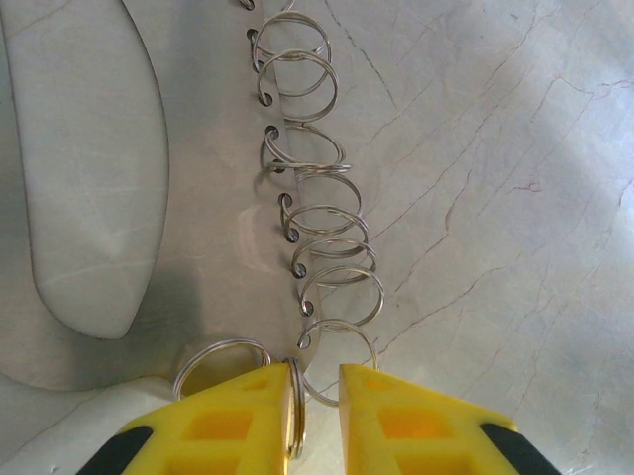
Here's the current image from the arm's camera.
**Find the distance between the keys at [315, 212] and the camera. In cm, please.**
11.6 cm

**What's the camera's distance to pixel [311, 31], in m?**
0.127 m

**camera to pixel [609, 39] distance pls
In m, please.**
0.212 m

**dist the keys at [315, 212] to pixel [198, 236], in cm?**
3.5 cm

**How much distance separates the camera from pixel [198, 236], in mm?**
100 mm

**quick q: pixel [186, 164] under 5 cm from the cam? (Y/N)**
N

